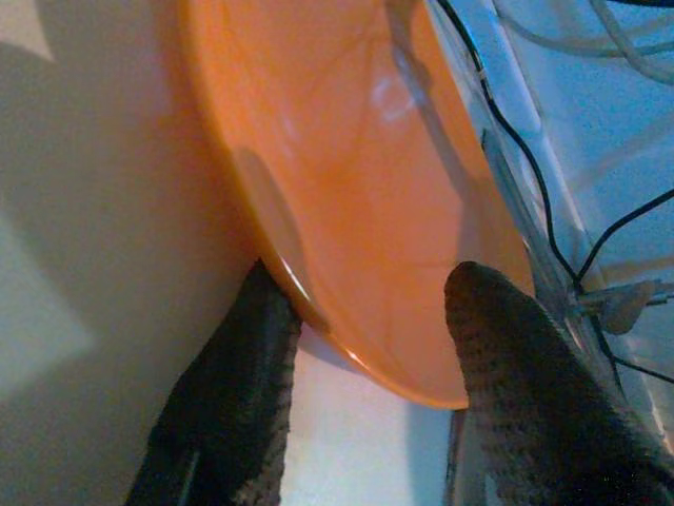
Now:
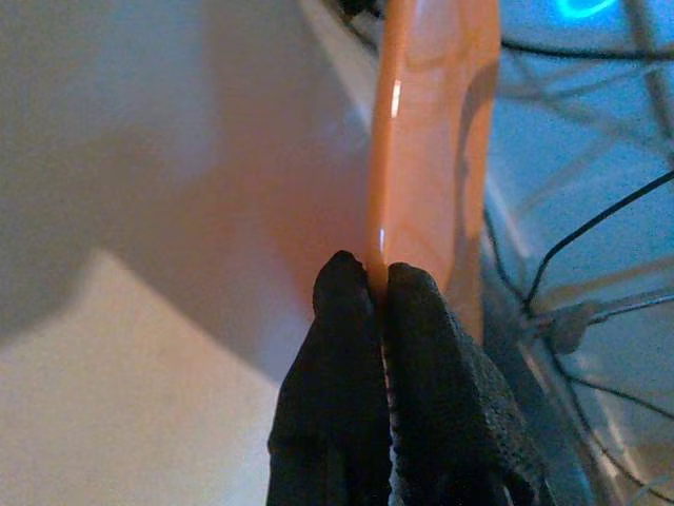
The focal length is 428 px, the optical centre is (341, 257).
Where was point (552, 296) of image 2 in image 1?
[607, 274]
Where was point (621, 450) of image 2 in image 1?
[662, 436]
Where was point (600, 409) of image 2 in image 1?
[644, 393]
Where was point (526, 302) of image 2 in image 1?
[576, 278]
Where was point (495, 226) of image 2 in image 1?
[551, 196]
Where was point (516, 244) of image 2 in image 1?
[572, 216]
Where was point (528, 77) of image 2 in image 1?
[610, 29]
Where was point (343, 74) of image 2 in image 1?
hidden
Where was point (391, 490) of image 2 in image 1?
on the gripper
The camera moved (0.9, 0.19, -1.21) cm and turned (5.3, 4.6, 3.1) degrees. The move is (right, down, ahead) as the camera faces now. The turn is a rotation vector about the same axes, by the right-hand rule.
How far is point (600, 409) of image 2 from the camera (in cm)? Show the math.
Match in image 1: (644, 393)
Lens distortion: small
Corrected for the turn = (644, 393) rotated by (-5.3, -4.6, -3.1) degrees = (611, 414)
Parallax in x = 611 - 600 = 11 px
Pixels from centre = 611 - 341 = 270 px
Depth = (focal length × move right - pixels from centre × move ahead) / parallax = (428 × 0.9 - 270 × (-1.21)) / 11 = (385.2 - (-326.7)) / 11 = 711.9 / 11 = 64.7 cm
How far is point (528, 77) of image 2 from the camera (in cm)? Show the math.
Match in image 1: (610, 29)
Lens distortion: small
Corrected for the turn = (610, 29) rotated by (-5.3, -4.6, -3.1) degrees = (544, 74)
Parallax in x = 544 - 528 = 16 px
Pixels from centre = 544 - 341 = 203 px
Depth = (focal length × move right - pixels from centre × move ahead) / parallax = (428 × 0.9 - 203 × (-1.21)) / 16 = (385.2 - (-245.63)) / 16 = 630.83 / 16 = 39.4 cm
